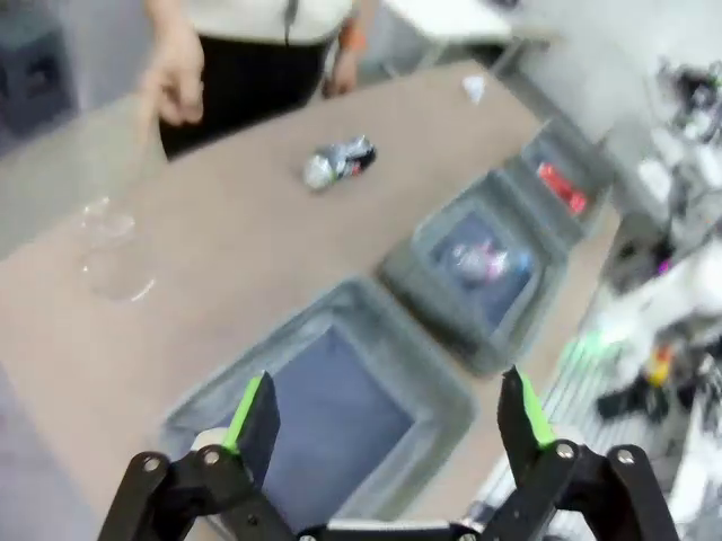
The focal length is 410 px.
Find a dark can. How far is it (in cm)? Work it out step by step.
Pixel: (337, 162)
Edge pixels: (331, 146), (345, 177)
Size in pixels = √((345 − 331)² + (177 − 146)²) = 34 px
Physical size ≈ 5.1 cm
Distance = focal length × physical size ÷ size in pixels = 410 × 5.1 ÷ 34 = 61.5 cm
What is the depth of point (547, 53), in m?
2.952
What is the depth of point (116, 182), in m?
1.362
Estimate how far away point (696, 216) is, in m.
1.725
